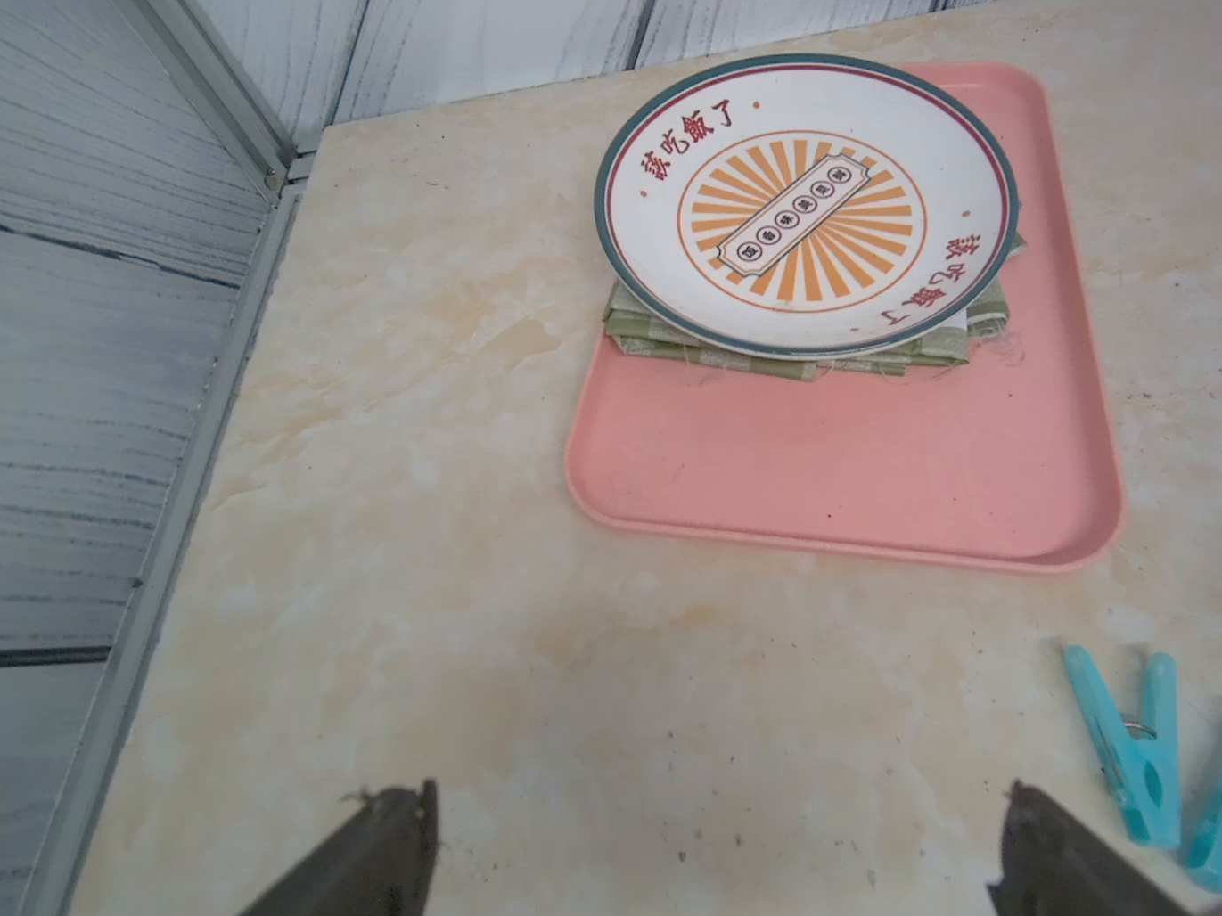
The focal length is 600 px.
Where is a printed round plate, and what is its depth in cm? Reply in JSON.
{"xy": [803, 205], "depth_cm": 30.0}
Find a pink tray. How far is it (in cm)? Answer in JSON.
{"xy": [957, 465], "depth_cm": 24.2}
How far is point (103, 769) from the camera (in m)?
0.242
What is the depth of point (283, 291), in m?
0.343
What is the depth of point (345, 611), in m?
0.241
